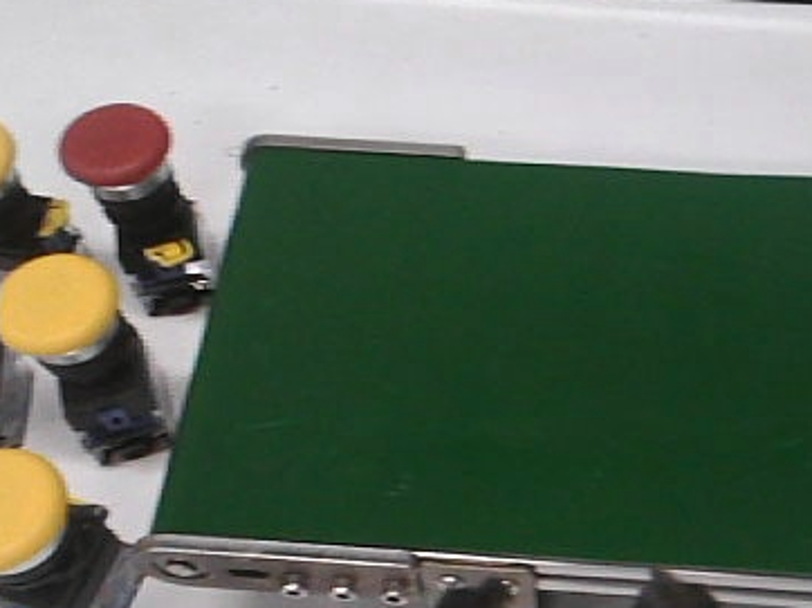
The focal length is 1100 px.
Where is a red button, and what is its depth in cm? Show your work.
Pixel: (113, 144)
Edge pixels: (61, 144), (169, 144)
Apparent size = 169 - 61 = 108 px
True size ~ 3.6 cm
Depth = focal length * true size / apparent size = 1100 * 3.6 / 108 = 36.7 cm
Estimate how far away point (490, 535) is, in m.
0.317
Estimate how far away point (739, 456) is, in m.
0.332
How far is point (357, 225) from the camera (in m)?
0.375
